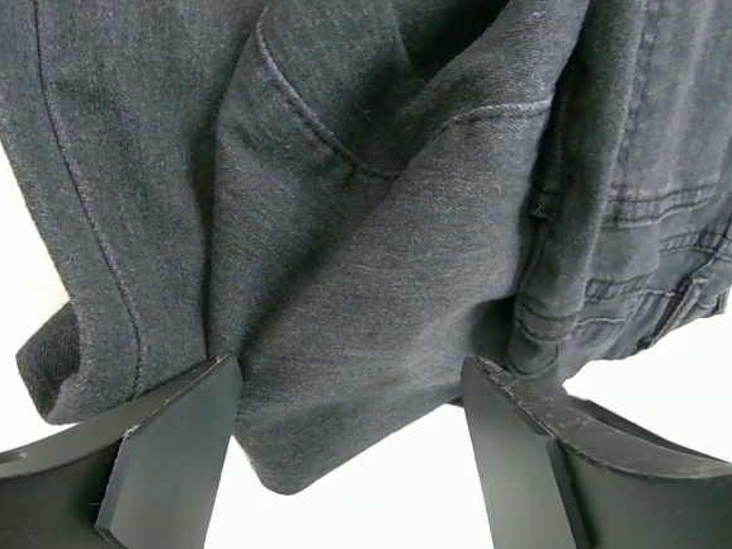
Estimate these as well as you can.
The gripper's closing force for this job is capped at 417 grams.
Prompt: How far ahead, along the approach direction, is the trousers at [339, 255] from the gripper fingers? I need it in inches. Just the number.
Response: 0.5

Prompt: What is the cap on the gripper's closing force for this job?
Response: The closing force is capped at 417 grams.

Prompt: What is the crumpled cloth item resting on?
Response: The cloth item is lying on a plain, pale surface.

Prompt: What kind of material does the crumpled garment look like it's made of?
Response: Denim fabric

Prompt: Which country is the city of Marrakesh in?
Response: Marrakesh is in Morocco.

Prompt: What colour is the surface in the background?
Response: White

